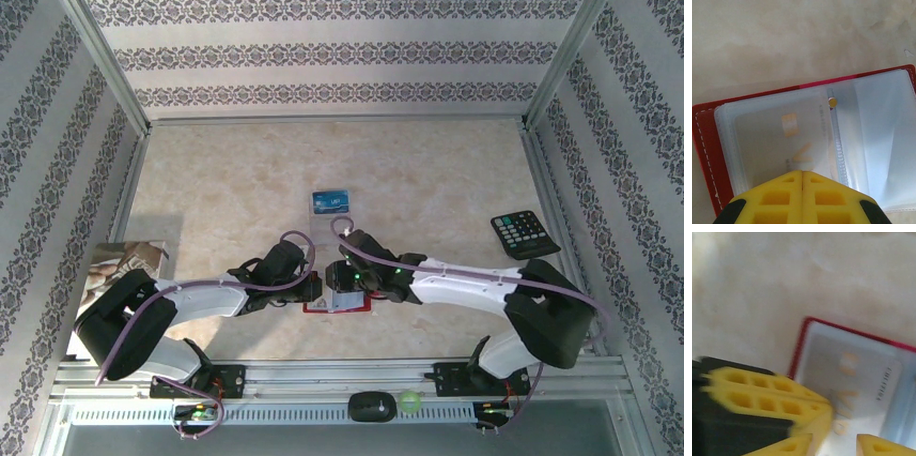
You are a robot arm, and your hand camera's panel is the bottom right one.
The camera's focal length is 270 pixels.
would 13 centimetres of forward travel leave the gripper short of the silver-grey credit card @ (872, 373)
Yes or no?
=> no
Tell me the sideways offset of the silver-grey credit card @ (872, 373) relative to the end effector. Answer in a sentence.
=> The lateral move that lines the hand up with the silver-grey credit card @ (872, 373) is 2.1 centimetres to the right.
